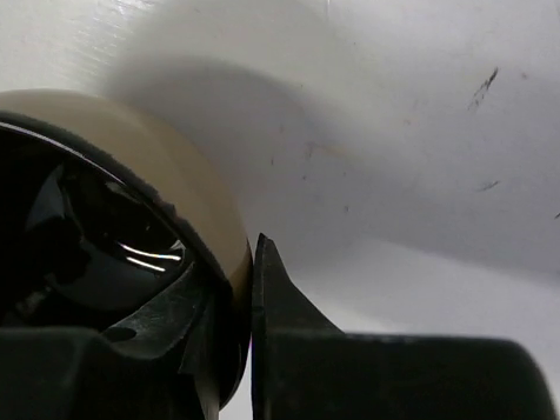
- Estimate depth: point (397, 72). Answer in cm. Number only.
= 11.9
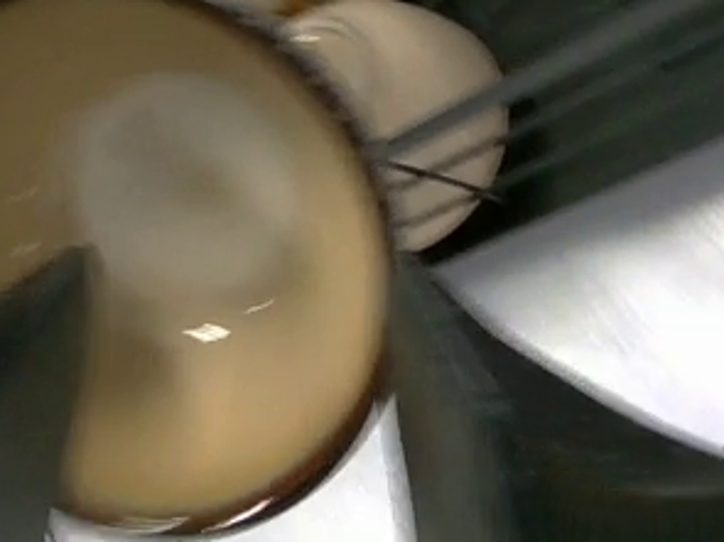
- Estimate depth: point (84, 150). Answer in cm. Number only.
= 18.3
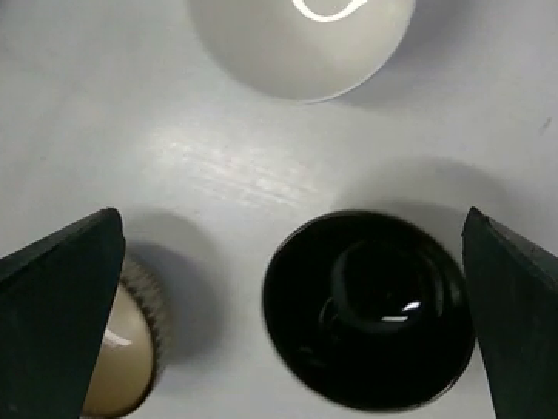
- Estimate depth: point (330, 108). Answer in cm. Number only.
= 35.5
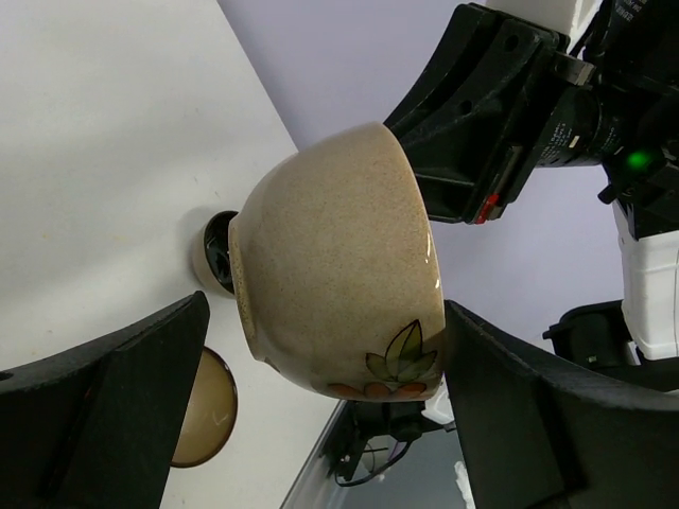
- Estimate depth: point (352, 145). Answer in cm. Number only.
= 13.7
